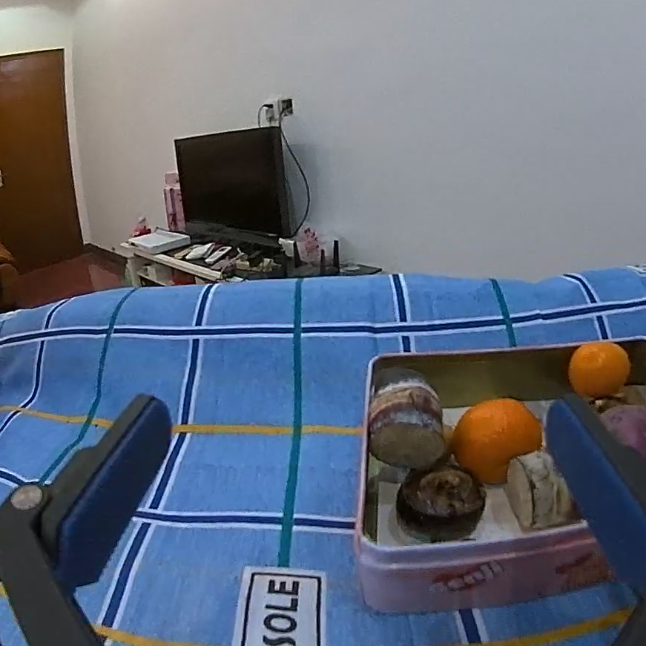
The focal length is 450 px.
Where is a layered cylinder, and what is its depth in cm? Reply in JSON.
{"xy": [409, 416], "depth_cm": 20.1}
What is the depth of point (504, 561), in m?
0.138
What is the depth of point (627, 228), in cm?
110.7
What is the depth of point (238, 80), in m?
1.958
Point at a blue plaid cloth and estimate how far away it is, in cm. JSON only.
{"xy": [251, 357], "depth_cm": 32.3}
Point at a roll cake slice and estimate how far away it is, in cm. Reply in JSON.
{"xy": [537, 488], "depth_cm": 17.0}
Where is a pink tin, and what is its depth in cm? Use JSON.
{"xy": [518, 579], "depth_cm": 14.1}
